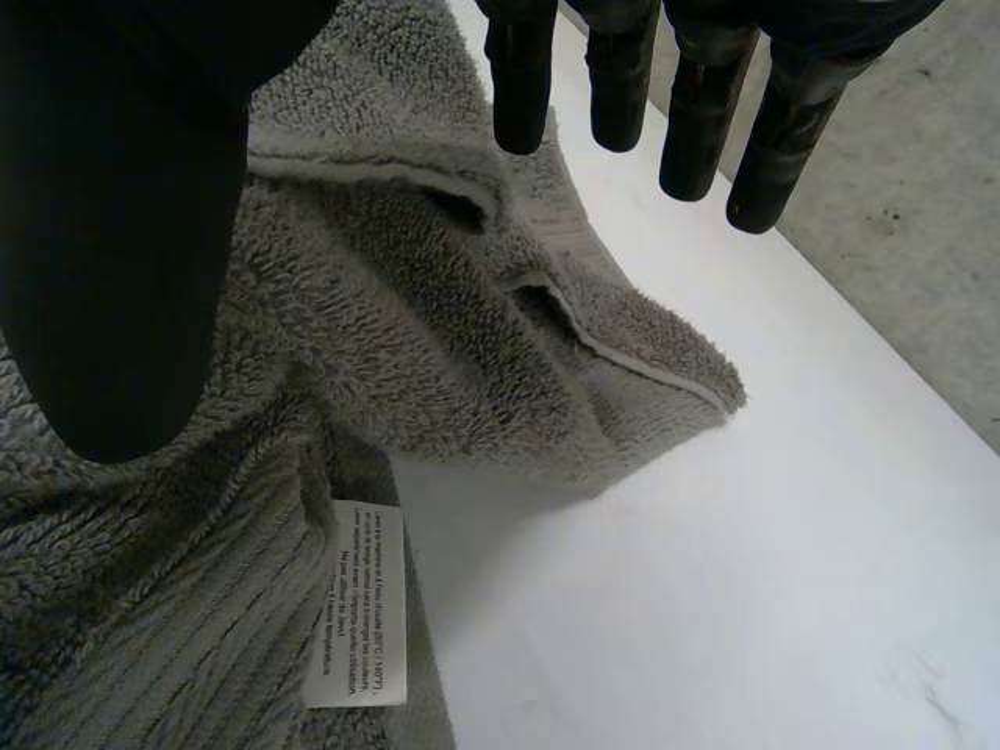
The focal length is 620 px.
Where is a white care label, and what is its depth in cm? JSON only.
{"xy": [367, 600], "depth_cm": 14.8}
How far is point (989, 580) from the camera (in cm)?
34.8
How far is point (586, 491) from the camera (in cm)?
21.6
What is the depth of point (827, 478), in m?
0.32
